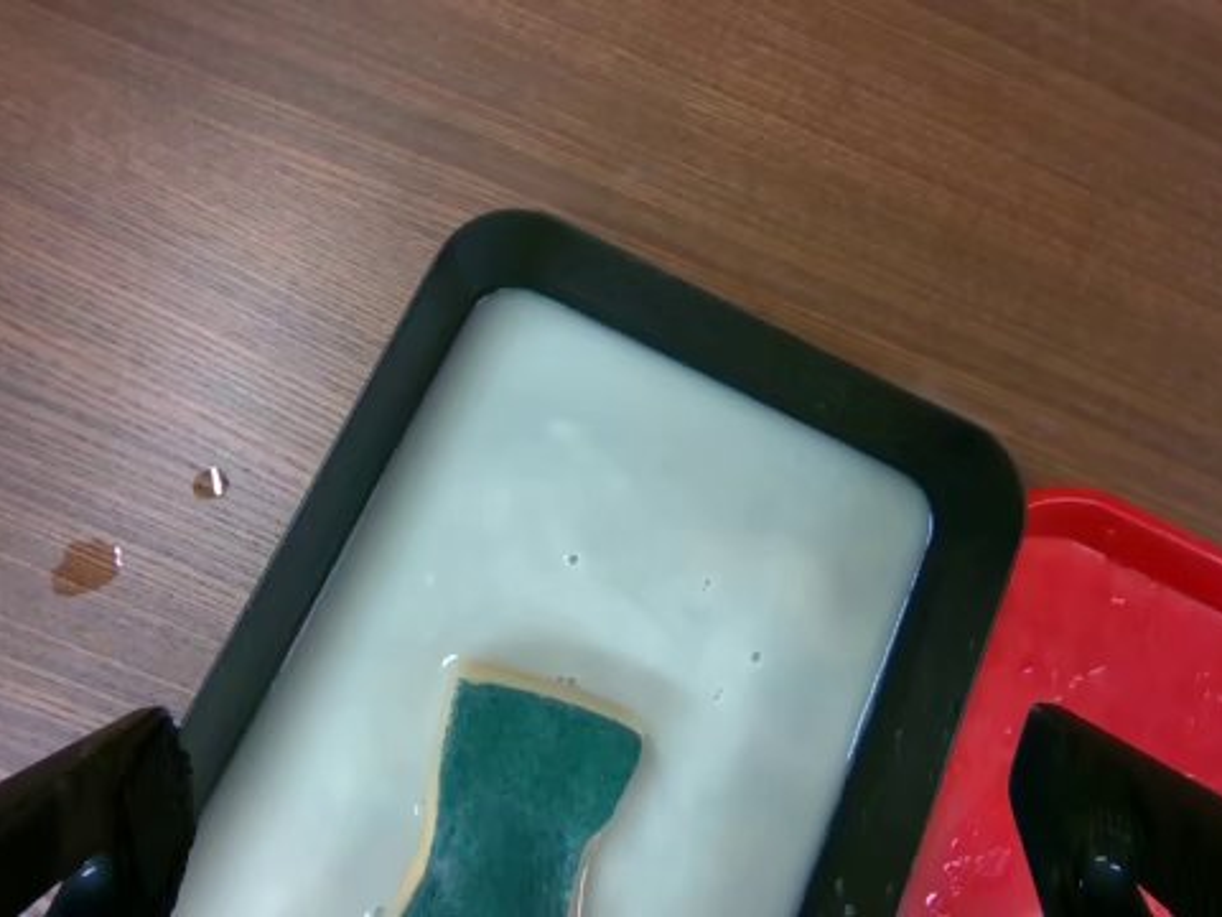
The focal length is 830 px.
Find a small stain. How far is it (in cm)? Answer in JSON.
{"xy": [87, 569], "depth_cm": 24.3}
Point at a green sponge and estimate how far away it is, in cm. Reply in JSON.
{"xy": [540, 747], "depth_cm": 24.7}
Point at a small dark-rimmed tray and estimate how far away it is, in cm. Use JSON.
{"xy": [512, 250], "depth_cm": 25.4}
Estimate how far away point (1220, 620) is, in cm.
28.2
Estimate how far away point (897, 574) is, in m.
0.270
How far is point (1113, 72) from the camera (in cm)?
32.8
